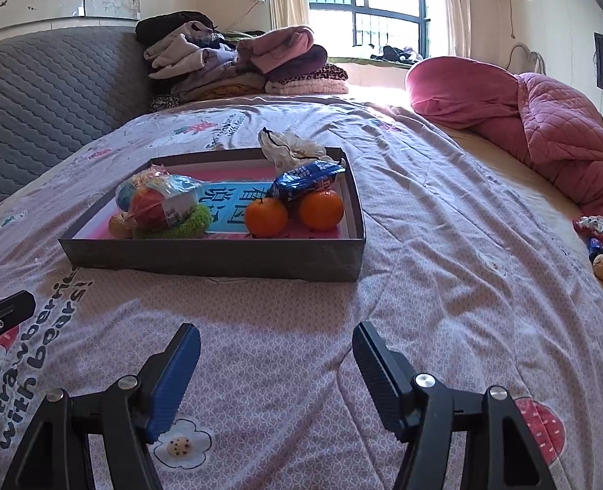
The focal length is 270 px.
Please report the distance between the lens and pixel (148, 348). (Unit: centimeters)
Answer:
14.2 centimeters
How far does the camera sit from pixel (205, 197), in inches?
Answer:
12.0 inches
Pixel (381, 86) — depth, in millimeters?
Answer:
2397 millimeters
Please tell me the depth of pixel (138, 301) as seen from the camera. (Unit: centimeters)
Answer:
17.1 centimeters
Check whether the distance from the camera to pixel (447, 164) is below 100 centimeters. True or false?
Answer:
true
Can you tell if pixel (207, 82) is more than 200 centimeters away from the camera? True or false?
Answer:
false
